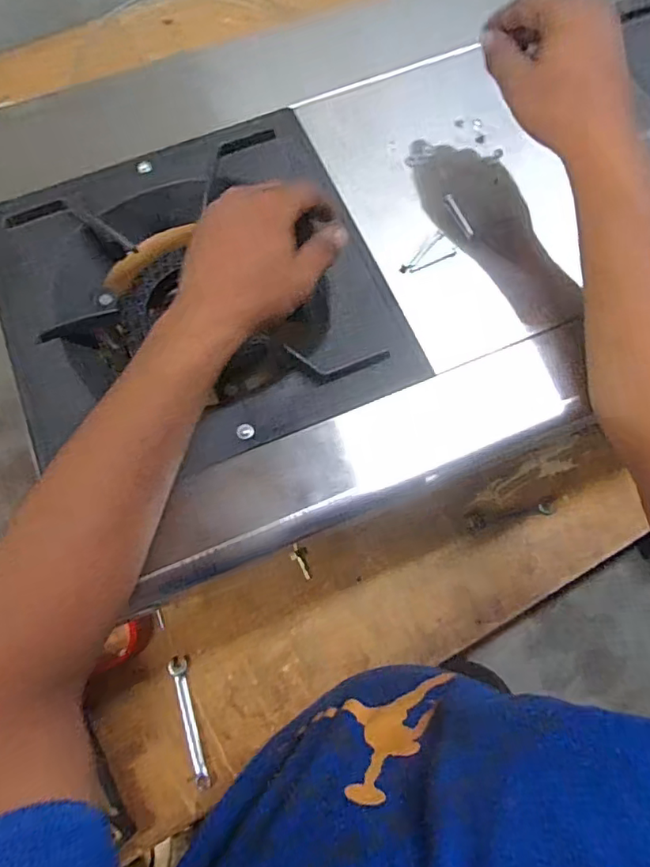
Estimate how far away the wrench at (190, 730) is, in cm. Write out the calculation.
Edges: (175, 657), (201, 788)
Physical size across the line of sight ≈ 15.0 cm
Size in the image = √((201 - 175)² + (788 - 657)²) = 134 px
Focal length ≈ 530 px
Depth = focal length · physical size / size in the image = 530 · 15.0 / 134 = 59.3 cm
